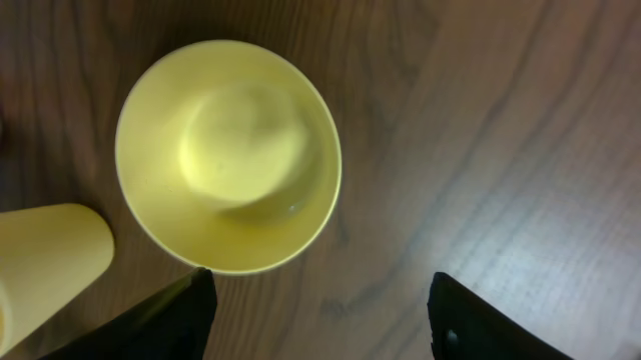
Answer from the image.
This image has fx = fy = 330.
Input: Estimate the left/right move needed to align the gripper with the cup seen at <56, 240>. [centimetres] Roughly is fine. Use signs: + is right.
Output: -15
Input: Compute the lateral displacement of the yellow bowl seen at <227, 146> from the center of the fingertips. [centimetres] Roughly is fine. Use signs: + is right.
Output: -6
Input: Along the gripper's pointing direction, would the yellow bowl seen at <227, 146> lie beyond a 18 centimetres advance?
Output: No.
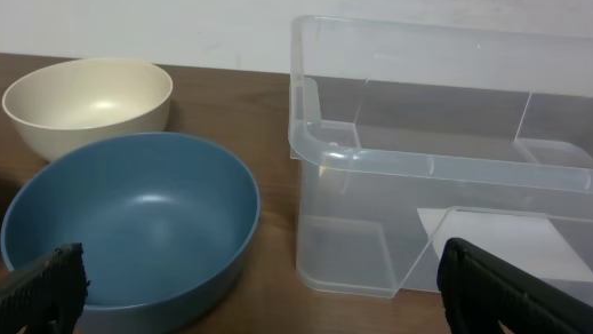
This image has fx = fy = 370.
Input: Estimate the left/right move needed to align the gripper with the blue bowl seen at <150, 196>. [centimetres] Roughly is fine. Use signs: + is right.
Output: -9
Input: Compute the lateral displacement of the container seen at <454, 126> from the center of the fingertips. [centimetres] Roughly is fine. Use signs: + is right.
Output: 24
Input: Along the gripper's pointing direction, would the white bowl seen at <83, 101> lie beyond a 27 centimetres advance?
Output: Yes.
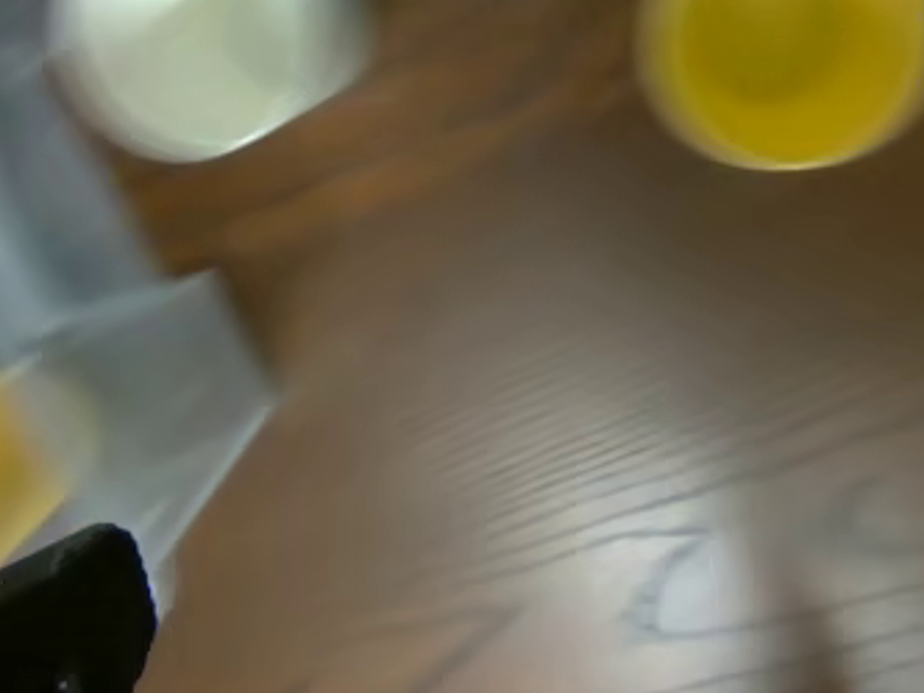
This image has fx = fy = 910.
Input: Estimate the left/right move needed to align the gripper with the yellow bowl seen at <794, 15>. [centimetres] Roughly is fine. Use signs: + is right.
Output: 7
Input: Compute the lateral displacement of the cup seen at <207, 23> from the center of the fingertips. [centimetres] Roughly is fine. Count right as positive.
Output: -12
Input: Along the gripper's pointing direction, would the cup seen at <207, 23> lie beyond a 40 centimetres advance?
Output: No.
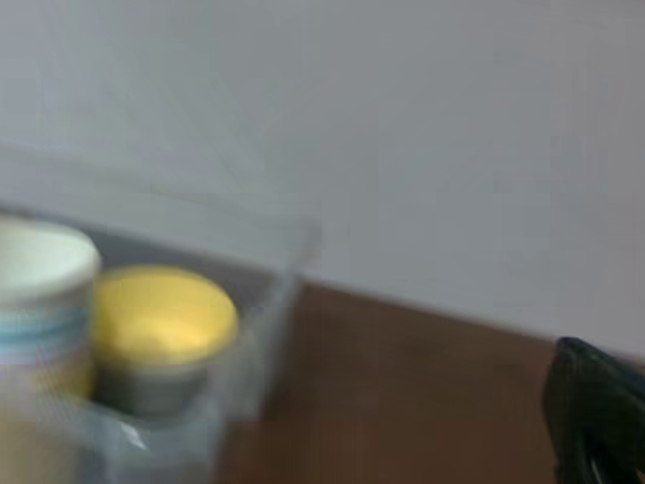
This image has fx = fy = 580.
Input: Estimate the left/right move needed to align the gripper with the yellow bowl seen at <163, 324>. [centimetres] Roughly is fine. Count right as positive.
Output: -7
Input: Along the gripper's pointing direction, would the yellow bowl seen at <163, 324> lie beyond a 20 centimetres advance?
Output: Yes.
